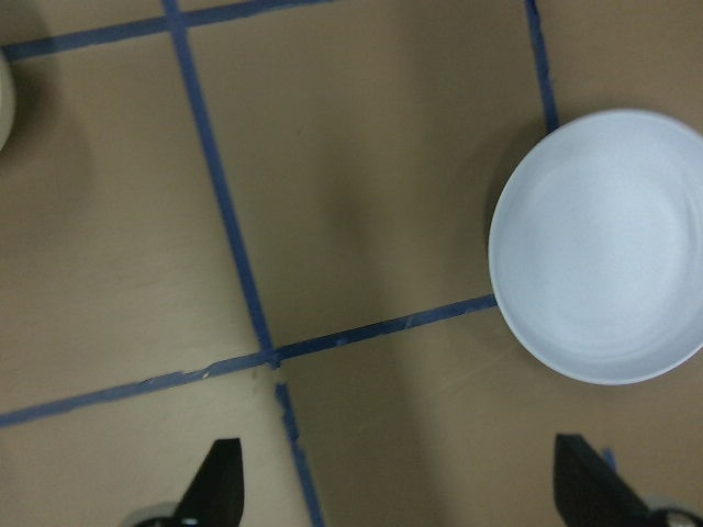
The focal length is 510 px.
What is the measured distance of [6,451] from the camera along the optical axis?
0.363 m

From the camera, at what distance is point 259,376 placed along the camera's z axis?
0.377 m

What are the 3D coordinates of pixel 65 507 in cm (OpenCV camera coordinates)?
(-21.3, 17.9, 37.3)

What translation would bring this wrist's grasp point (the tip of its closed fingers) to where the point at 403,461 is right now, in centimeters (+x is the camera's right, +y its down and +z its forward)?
(2.6, 9.6, 23.8)

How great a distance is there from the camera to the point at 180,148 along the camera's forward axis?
351mm

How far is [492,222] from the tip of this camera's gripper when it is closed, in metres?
0.225

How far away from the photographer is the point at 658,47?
380 mm

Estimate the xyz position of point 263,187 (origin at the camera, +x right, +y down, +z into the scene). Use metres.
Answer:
(-0.065, -0.056, 0.360)

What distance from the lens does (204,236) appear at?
0.360 metres

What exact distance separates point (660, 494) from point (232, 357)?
1.225ft

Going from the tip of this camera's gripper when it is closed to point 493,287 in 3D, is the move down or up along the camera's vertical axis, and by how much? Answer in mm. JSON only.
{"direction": "up", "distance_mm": 43}

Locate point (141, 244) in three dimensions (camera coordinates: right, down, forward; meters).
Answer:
(-0.149, -0.015, 0.356)

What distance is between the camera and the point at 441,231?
1.242ft

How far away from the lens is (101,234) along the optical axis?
352 mm

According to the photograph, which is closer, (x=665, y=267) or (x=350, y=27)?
(x=350, y=27)

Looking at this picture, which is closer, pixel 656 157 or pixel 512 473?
pixel 656 157

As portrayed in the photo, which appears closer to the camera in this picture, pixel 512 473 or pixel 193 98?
pixel 193 98

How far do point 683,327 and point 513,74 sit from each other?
0.235 meters

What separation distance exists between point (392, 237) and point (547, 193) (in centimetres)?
12.0

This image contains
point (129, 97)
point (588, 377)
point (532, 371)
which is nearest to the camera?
point (129, 97)

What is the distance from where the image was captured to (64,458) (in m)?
0.368

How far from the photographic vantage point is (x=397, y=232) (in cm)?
37.5

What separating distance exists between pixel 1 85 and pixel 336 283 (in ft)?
0.799

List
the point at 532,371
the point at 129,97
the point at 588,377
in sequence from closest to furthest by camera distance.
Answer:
the point at 129,97 → the point at 588,377 → the point at 532,371

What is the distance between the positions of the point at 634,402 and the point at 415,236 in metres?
0.229

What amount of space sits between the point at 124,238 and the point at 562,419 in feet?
1.184

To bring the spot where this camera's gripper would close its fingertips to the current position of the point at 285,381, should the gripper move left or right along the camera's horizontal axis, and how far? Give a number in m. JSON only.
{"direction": "left", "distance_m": 0.064}
